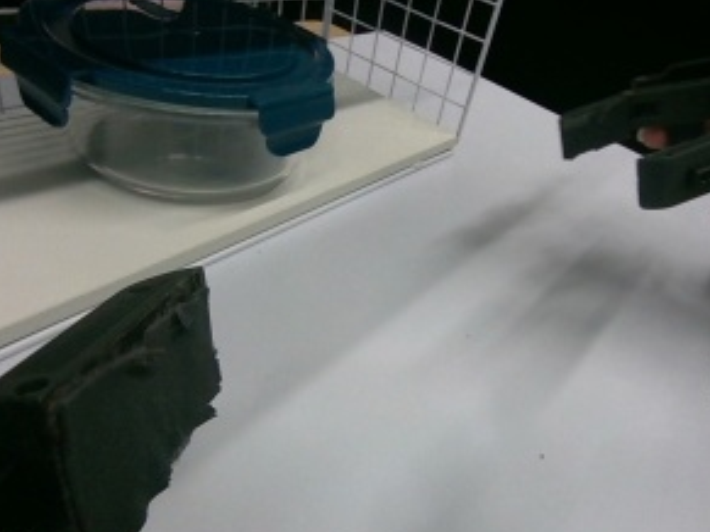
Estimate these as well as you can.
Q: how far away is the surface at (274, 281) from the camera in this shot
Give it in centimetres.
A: 27.4 cm
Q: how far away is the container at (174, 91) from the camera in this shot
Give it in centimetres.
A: 23.6 cm
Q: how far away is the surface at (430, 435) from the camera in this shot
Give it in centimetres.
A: 21.9 cm
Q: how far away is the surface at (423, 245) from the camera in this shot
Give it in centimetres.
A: 32.3 cm
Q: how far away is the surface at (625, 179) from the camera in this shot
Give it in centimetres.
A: 46.1 cm
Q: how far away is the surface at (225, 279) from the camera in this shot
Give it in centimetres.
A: 27.1 cm
